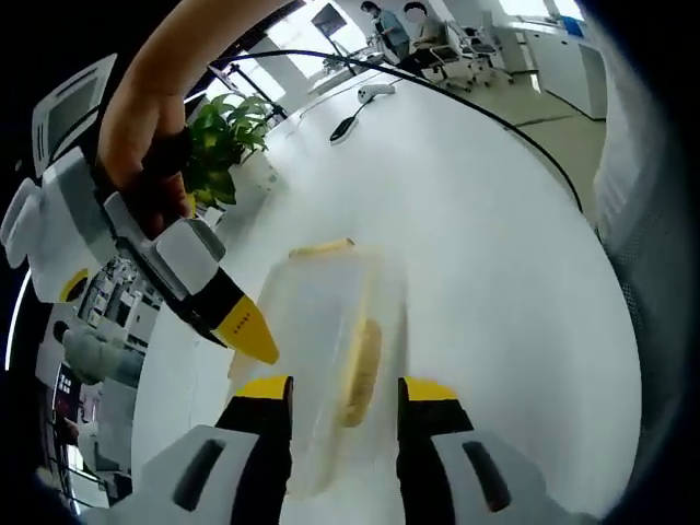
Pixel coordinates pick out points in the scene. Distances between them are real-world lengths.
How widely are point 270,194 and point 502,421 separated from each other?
0.600m

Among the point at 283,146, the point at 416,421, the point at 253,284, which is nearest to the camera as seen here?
the point at 416,421

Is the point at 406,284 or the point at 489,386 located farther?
the point at 406,284

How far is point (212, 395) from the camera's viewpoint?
272mm

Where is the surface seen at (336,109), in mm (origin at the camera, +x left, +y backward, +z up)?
(36, -741, 627)

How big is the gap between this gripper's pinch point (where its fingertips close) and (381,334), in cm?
7.8

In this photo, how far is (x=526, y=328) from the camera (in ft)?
0.417

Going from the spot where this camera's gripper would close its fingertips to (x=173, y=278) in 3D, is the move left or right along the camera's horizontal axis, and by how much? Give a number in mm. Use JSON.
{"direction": "left", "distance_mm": 81}

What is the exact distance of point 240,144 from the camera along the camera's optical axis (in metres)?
0.467

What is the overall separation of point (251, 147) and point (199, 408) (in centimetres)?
56.7

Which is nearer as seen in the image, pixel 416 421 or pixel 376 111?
pixel 416 421

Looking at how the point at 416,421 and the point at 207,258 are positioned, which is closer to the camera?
the point at 416,421

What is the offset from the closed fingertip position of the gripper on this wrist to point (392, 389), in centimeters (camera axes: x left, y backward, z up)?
(-3.9, -3.8, -4.3)

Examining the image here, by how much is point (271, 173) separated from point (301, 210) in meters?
0.188

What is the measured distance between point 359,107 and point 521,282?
0.700 m

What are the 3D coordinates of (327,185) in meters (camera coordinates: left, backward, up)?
(0.032, -0.393, 0.153)

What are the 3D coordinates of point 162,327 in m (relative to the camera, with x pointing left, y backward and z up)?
(0.633, -0.597, -0.194)

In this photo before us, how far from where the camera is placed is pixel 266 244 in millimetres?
403

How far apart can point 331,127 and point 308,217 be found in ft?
1.410

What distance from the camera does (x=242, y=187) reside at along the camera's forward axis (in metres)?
0.489

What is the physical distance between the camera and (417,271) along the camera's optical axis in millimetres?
207

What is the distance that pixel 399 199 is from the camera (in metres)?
0.271

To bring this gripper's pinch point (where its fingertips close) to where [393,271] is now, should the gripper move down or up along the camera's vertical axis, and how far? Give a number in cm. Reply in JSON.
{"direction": "up", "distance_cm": 5.0}

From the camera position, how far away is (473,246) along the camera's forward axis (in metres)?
0.186

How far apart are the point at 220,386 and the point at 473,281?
1.131 feet

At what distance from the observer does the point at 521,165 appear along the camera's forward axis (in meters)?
0.190

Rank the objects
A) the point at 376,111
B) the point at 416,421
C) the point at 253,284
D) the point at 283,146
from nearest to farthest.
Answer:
1. the point at 416,421
2. the point at 253,284
3. the point at 376,111
4. the point at 283,146
